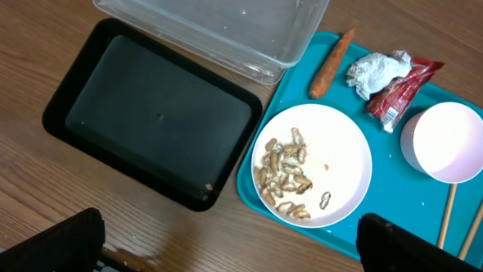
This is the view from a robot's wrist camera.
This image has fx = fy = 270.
Question: Seen from the wrist camera, if the gripper carried a box over to the white tissue, which way would the gripper move, right or left? Answer in JSON.
Answer: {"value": "right"}

Question: Which vertical edge of the picture, left or right, is furthest from the white tissue? Answer in JSON.
Answer: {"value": "left"}

